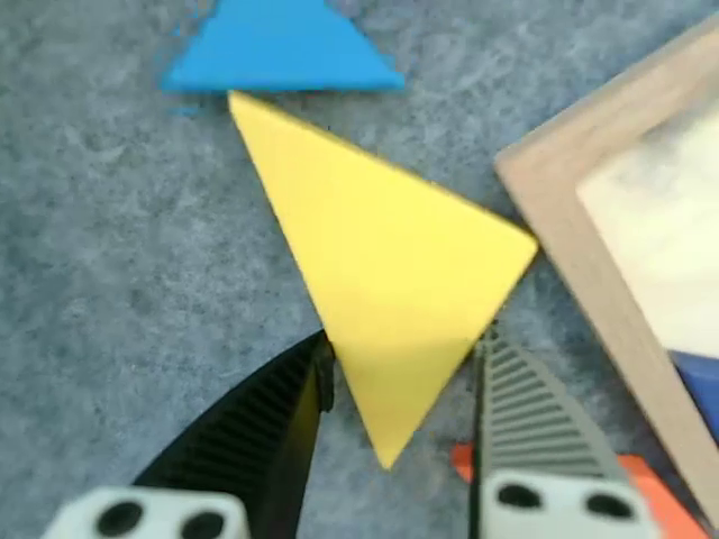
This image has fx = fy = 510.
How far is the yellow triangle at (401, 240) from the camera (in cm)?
10.9
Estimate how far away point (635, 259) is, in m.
0.109
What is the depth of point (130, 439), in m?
0.139
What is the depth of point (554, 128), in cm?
9.5
